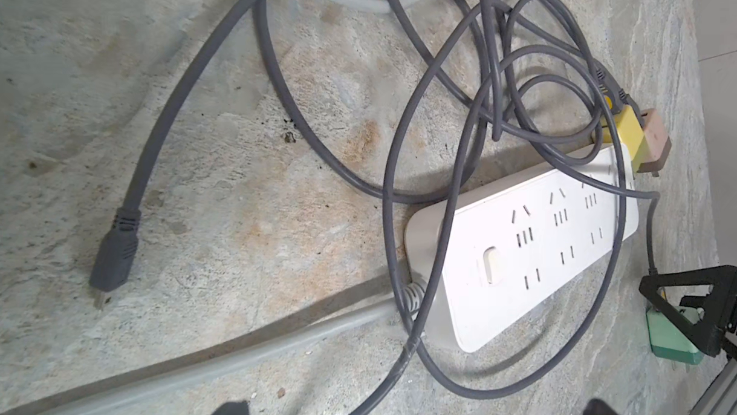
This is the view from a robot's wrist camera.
Ignoring sideways offset, the white power strip is ahead of the fingertips along the approach axis by 14 cm.
In this image, the white power strip sits on the gripper's right.
